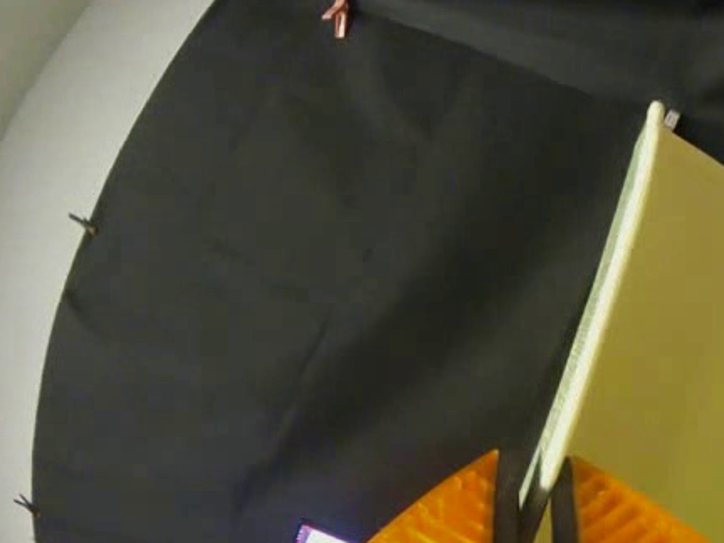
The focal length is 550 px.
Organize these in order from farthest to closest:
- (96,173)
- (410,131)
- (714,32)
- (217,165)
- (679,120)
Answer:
(96,173) > (217,165) > (410,131) > (679,120) > (714,32)

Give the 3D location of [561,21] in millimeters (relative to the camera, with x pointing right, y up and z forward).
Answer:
(328, 513, 838)

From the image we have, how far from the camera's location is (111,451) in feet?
3.631

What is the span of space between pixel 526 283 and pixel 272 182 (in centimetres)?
54.7

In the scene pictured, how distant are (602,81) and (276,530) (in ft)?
3.832

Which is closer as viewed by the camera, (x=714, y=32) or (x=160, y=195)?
(x=714, y=32)

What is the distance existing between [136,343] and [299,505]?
1.639 feet

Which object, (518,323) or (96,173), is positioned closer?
(518,323)

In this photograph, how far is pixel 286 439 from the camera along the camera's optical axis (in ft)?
3.253

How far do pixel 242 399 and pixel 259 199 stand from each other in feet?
1.452

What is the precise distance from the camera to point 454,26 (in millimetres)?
997

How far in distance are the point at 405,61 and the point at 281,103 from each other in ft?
0.930

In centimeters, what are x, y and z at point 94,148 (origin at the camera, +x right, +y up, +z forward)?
(-97.7, 44.6, 174.5)

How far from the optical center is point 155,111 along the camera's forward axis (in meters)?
1.237

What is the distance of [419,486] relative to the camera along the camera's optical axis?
2.986ft

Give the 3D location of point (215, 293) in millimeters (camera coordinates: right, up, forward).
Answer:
(-297, -53, 1085)

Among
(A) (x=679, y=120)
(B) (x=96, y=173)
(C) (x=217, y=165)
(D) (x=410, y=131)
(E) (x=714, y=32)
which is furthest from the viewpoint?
(B) (x=96, y=173)

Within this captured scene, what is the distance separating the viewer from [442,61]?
1035 mm

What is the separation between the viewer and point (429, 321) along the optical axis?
37.35 inches

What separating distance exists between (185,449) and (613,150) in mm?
1076

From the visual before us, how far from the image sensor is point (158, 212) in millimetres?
1166

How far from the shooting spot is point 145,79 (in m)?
1.734

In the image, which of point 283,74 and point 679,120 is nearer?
point 679,120
